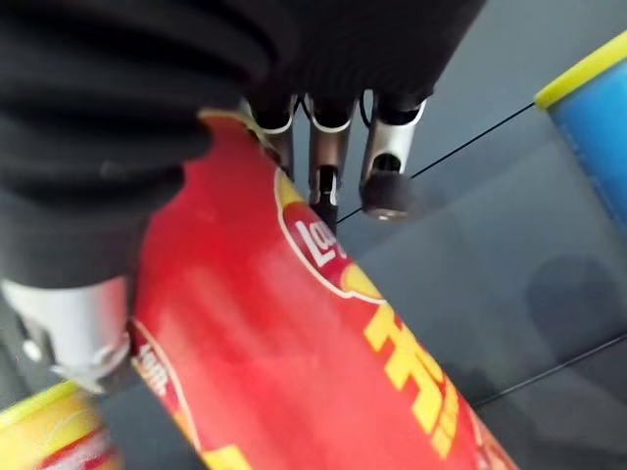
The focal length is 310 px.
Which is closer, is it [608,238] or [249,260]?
[249,260]

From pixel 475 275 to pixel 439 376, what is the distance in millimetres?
271

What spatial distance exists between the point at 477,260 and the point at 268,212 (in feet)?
1.01

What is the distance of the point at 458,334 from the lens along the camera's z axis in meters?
0.34

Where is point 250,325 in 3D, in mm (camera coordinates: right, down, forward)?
(-12, 19, 77)

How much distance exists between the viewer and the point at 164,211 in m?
0.08

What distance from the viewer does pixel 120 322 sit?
7.2cm

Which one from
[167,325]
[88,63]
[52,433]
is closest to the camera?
[88,63]

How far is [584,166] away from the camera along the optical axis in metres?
0.12

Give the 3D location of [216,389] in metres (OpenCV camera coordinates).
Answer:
(-0.020, 0.034, 0.075)

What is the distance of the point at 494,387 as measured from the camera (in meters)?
0.33

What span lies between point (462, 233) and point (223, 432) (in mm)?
320

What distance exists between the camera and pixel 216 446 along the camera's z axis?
0.07 metres

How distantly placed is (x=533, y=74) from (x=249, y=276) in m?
0.37

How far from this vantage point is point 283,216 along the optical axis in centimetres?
8.9

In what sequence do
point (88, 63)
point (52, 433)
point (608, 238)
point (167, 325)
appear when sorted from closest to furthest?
point (88, 63) < point (167, 325) < point (52, 433) < point (608, 238)

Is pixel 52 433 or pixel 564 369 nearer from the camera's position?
pixel 52 433

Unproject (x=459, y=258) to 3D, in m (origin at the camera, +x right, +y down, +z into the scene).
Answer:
(0.170, 0.010, 0.327)

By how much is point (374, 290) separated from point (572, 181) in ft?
1.07

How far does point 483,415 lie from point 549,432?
0.06m

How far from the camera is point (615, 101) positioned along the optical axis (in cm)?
9.7

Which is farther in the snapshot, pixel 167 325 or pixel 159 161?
pixel 167 325

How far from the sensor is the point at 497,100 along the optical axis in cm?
30.6
